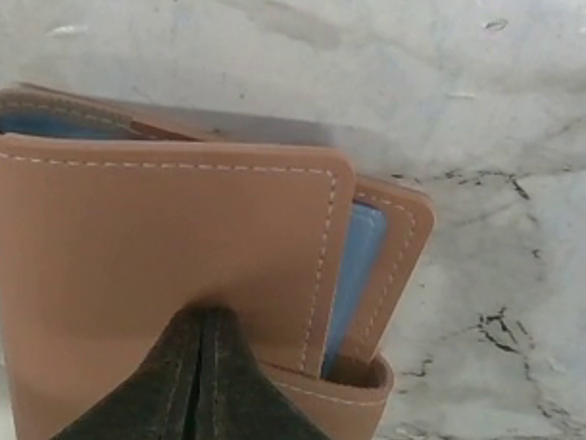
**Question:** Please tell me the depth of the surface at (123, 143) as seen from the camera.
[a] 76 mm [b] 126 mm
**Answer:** b

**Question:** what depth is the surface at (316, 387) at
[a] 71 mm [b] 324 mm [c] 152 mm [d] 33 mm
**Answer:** c

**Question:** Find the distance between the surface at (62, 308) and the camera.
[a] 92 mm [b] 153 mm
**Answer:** b

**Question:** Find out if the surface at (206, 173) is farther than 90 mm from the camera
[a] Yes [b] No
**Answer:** a

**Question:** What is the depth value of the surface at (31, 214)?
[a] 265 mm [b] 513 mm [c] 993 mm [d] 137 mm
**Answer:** d

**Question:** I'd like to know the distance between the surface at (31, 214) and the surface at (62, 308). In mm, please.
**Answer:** 25 mm.

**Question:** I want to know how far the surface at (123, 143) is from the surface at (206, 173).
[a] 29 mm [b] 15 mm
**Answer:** b

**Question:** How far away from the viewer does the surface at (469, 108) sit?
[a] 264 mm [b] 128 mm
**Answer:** b

